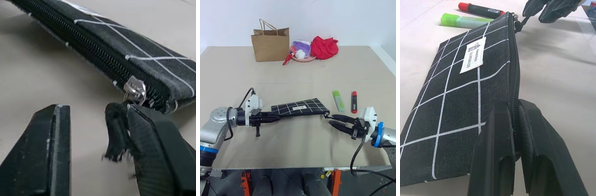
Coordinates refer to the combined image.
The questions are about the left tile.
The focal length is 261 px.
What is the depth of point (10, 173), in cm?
6.3
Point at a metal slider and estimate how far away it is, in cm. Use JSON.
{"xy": [135, 90], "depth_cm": 12.3}
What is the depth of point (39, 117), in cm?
7.9
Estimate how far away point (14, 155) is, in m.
0.067
